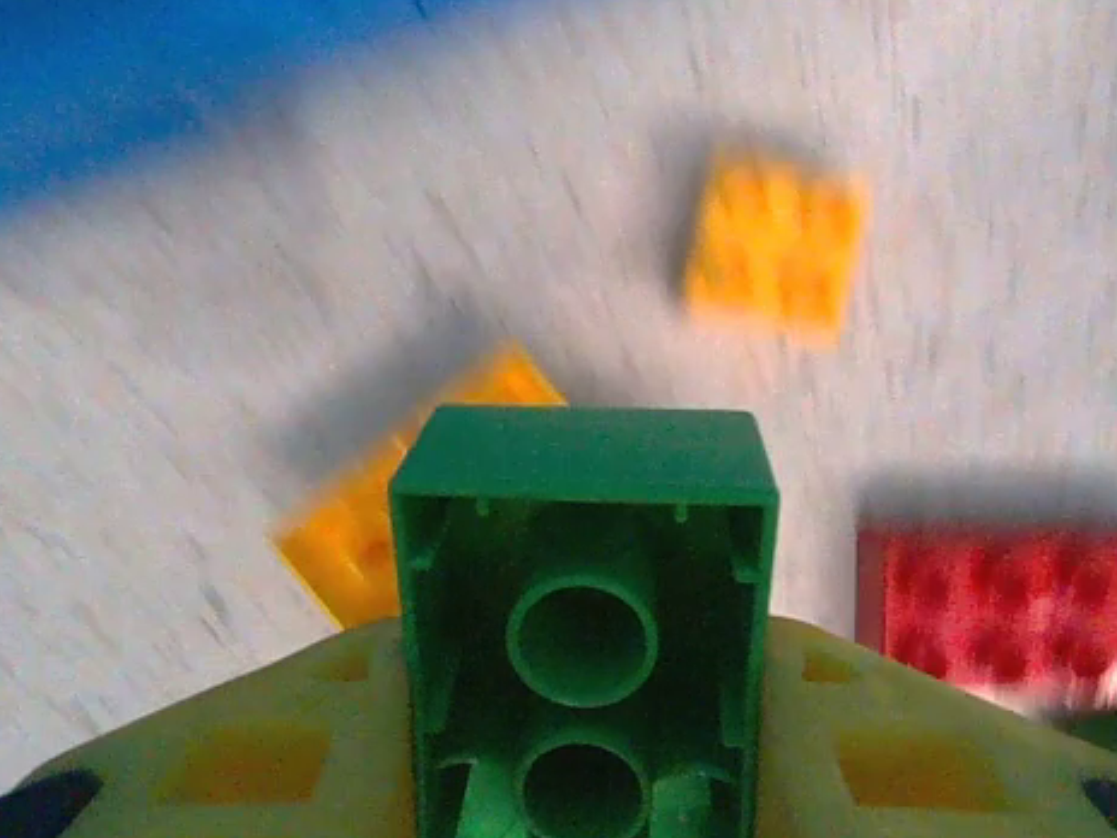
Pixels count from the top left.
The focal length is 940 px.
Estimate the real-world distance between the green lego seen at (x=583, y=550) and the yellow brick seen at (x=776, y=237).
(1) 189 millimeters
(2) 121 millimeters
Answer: 2
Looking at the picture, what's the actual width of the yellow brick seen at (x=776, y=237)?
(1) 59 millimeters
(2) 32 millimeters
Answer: 2
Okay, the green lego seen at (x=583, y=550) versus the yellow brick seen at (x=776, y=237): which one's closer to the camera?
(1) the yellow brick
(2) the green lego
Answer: 2
